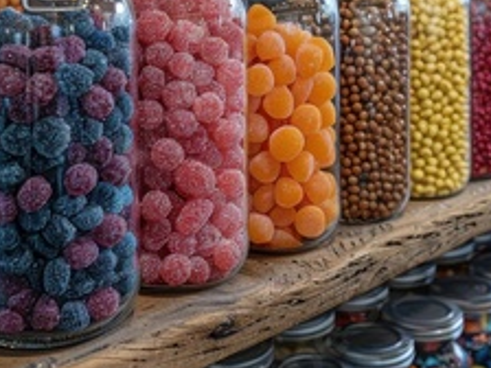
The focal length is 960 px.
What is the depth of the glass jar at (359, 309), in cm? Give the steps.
Edge pixels: (335, 321), (389, 297)
Physical span ~ 6.8 cm
Apparent span = sqrt((389 - 335)**2 + (321 - 297)**2) = 59 px
Depth = focal length * physical span / apparent span = 960 * 6.8 / 59 = 110.6 cm
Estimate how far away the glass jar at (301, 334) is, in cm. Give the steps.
Edge pixels: (273, 343), (335, 330)
Physical span ~ 6.6 cm
Apparent span = sqrt((335 - 273)**2 + (343 - 330)**2) = 63 px
Depth = focal length * physical span / apparent span = 960 * 6.6 / 63 = 100.6 cm
